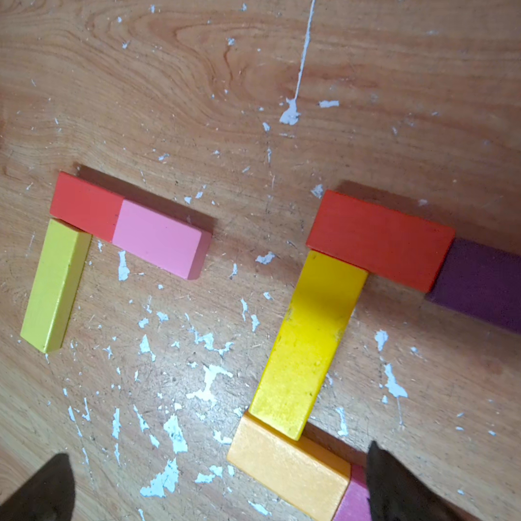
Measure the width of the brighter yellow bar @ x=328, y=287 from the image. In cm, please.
It's about 2.9 cm across.
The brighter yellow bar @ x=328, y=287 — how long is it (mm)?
Somewhere around 89 mm.
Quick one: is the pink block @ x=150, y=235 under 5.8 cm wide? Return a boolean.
True
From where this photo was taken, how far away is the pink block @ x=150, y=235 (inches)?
Somewhere near 8.0 in.
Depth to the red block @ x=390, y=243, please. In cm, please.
It's 15.3 cm away.
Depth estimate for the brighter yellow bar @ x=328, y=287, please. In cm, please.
Roughly 16.4 cm from the viewpoint.
